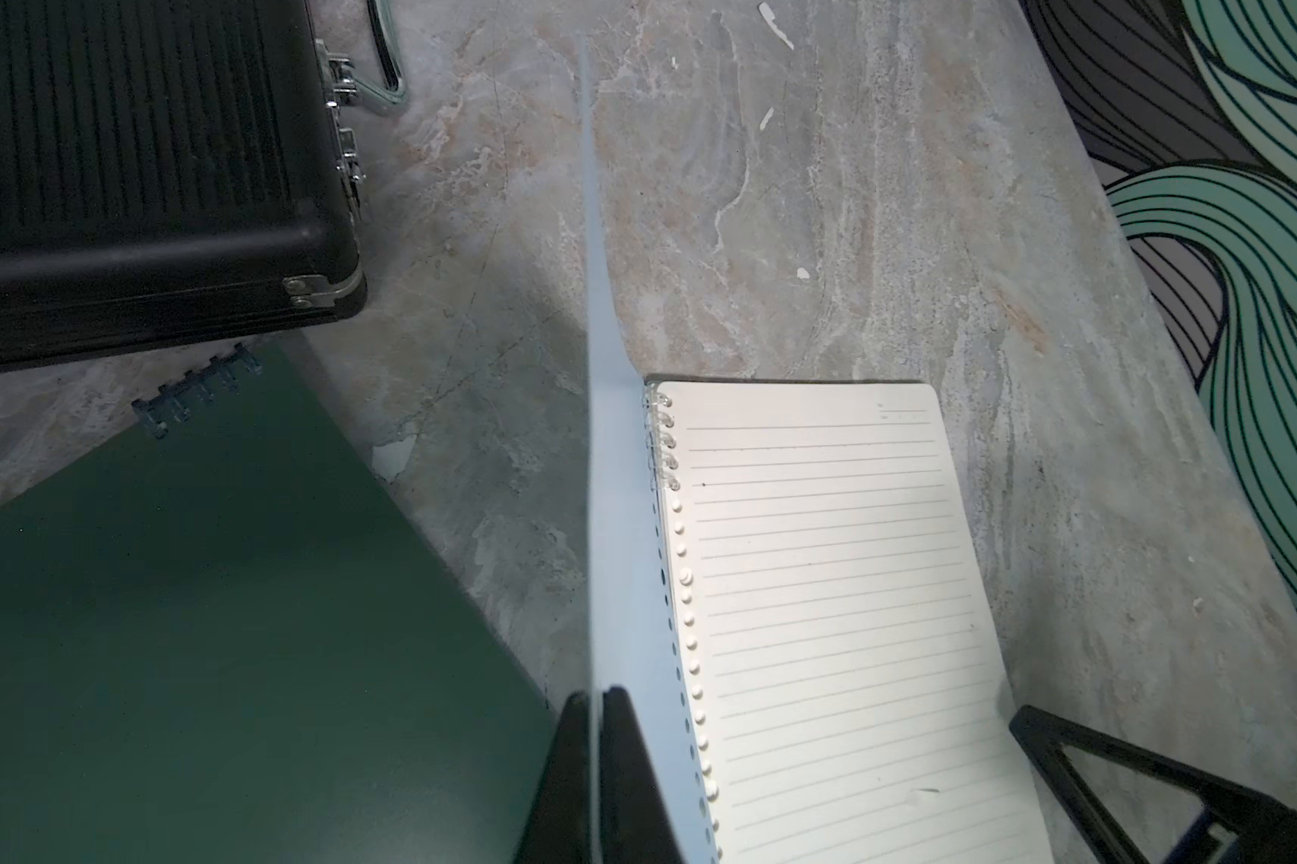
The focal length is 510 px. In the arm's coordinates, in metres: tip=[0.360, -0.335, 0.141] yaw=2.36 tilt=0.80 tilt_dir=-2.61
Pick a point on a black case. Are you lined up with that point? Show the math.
Black case: at (118, 166)
Where the gripper would land, going straight down: (520, 636)
Offset right in the image: about -0.139 m
Offset up in the image: about 0.138 m
Image right, in the arm's axes = (cos(yaw), sin(yaw)) = (cos(2.36), sin(2.36)) = (-0.710, 0.704)
Image up, in the arm's axes = (-sin(yaw), cos(yaw)) = (-0.704, -0.710)
Move = offset right * image right + offset up * image up = -0.139 * (-0.710, 0.704) + 0.138 * (-0.704, -0.710) = (0.002, -0.196) m
Goal = tip + move = (0.360, -0.335) + (0.002, -0.196) = (0.362, -0.531) m
Length of the move = sqrt(0.002^2 + (-0.196)^2) = 0.196 m
Lined up (within 0.02 m)? 0.196 >= 0.02, so no
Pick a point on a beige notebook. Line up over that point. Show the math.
Beige notebook: at (857, 755)
Where the gripper would land, going straight down: (520, 636)
Offset right in the image: about 0.158 m
Offset up in the image: about -0.053 m
Image right, in the arm's axes = (cos(yaw), sin(yaw)) = (cos(2.36), sin(2.36)) = (-0.710, 0.704)
Image up, in the arm's axes = (-sin(yaw), cos(yaw)) = (-0.704, -0.710)
Move = offset right * image right + offset up * image up = 0.158 * (-0.710, 0.704) + (-0.053) * (-0.704, -0.710) = (-0.075, 0.149) m
Goal = tip + move = (0.360, -0.335) + (-0.075, 0.149) = (0.285, -0.186) m
Length of the move = sqrt((-0.075)^2 + 0.149^2) = 0.167 m
Lined up already (within 0.02 m)? 0.167 >= 0.02, so no
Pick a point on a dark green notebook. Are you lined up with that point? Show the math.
Dark green notebook: at (194, 666)
Where the gripper would land, going straight down: (520, 636)
Offset right in the image: about -0.115 m
Offset up in the image: about -0.007 m
Image right, in the arm's axes = (cos(yaw), sin(yaw)) = (cos(2.36), sin(2.36)) = (-0.710, 0.704)
Image up, in the arm's axes = (-sin(yaw), cos(yaw)) = (-0.704, -0.710)
Move = offset right * image right + offset up * image up = -0.115 * (-0.710, 0.704) + (-0.007) * (-0.704, -0.710) = (0.087, -0.076) m
Goal = tip + move = (0.360, -0.335) + (0.087, -0.076) = (0.447, -0.411) m
Length of the move = sqrt(0.087^2 + (-0.076)^2) = 0.116 m
Lined up (within 0.02 m)? 0.116 >= 0.02, so no
